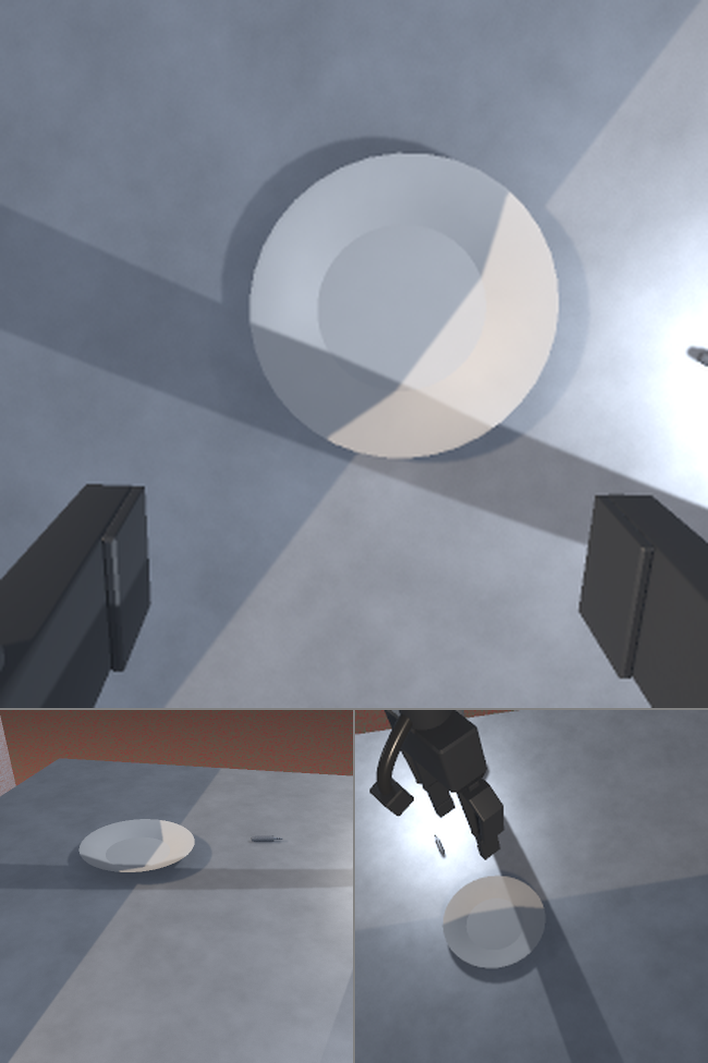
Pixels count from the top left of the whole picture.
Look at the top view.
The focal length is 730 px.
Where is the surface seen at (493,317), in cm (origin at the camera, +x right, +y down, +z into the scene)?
(8.2, -2.1, 43.3)

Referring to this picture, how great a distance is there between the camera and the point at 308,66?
1.330 feet

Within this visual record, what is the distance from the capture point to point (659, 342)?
0.443 meters

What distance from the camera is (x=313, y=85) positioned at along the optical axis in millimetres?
408

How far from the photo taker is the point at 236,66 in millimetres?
405

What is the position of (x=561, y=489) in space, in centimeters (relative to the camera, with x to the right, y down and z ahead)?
(13.3, 8.7, 46.7)

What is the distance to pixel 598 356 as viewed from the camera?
1.461ft

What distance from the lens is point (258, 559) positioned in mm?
480

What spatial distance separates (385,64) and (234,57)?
0.082 meters

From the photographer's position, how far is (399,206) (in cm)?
41.5

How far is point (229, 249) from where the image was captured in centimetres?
42.9

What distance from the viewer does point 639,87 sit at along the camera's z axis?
40.8 cm

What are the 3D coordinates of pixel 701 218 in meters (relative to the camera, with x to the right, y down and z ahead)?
(0.196, -0.076, 0.425)
